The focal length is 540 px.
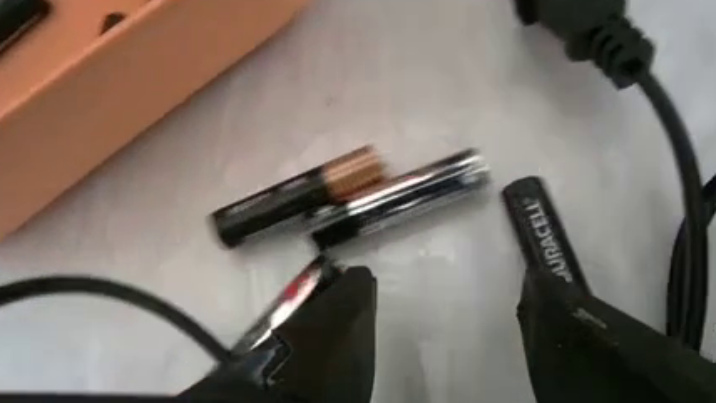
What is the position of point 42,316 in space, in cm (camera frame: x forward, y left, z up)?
(14.3, 8.1, -3.0)

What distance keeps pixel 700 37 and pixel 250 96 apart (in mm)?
122

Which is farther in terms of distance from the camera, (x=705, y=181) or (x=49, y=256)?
(x=49, y=256)

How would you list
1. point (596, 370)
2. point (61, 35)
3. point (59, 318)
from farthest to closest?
point (61, 35) → point (59, 318) → point (596, 370)

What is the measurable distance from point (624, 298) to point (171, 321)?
10.4 centimetres

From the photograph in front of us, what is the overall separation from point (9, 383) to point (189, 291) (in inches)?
1.96

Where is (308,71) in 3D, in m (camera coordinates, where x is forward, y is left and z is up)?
(0.158, 0.014, 0.038)

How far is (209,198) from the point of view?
0.15 m

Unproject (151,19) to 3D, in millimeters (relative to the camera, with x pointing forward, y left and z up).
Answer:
(128, 48, 42)

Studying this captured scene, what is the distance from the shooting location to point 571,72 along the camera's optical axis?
138mm

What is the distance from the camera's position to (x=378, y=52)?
155 mm

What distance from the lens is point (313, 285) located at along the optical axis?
12.3 centimetres

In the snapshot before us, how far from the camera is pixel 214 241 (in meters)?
0.14

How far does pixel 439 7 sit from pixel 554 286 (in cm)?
9.7

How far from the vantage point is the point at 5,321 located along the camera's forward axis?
5.68 inches

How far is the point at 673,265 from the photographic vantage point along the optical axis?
0.11 meters

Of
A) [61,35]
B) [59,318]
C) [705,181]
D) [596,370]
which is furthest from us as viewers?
[61,35]

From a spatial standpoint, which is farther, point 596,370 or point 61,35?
point 61,35

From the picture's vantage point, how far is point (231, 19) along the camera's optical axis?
0.15 meters

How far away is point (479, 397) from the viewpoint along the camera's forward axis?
11.0 cm

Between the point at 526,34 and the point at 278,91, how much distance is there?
0.07 meters

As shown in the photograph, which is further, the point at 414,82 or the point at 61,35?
the point at 61,35

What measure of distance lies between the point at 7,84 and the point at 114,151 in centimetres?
5.7
